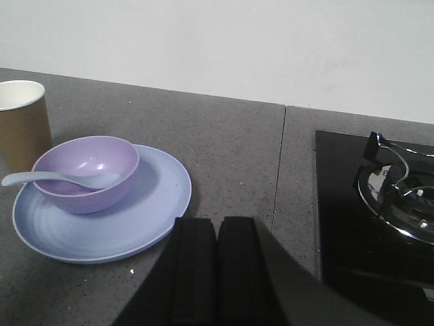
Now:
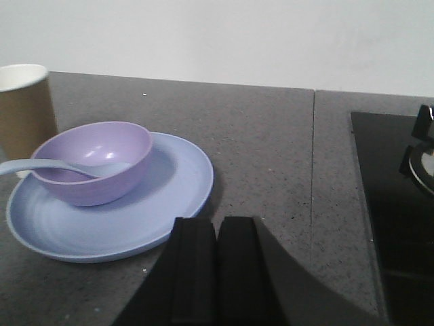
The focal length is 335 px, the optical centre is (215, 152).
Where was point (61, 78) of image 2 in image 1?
[49, 80]
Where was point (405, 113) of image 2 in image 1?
[362, 134]
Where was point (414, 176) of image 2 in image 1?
[360, 195]
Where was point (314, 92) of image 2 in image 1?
[286, 107]
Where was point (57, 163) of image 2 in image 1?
[55, 175]
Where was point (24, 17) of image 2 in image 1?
[14, 19]
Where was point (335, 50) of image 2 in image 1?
[305, 73]
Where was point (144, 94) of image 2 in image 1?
[130, 101]
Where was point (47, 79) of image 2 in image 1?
[44, 97]
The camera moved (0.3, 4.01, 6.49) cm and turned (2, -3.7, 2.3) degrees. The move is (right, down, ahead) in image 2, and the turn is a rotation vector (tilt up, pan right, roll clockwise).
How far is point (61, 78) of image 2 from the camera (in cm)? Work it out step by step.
Same point in image 1: (49, 80)
Lens distortion: small
Without the rotation = (49, 80) rotated by (-2, 3.7, -2.3) degrees = (74, 100)
Disparity in y = 100 - 78 = 22 px
Pixels from centre = 100 - 152 = -52 px
Depth = (focal length × move down - pixels from centre × move ahead) / disparity = (335 × 4.01 - (-52) × 6.49) / 22 = (1343.35 - (-337.48)) / 22 = 1680.83 / 22 = 76.4 cm
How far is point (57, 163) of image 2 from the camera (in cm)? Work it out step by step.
Same point in image 1: (55, 175)
Lens distortion: small
Without the rotation = (55, 175) rotated by (-2, 3.7, -2.3) degrees = (82, 192)
Disparity in y = 192 - 163 = 29 px
Pixels from centre = 192 - 152 = 40 px
Depth = (focal length × move down - pixels from centre × move ahead) / disparity = (335 × 4.01 - 40 × 6.49) / 29 = (1343.35 - 259.6) / 29 = 1083.75 / 29 = 37.4 cm
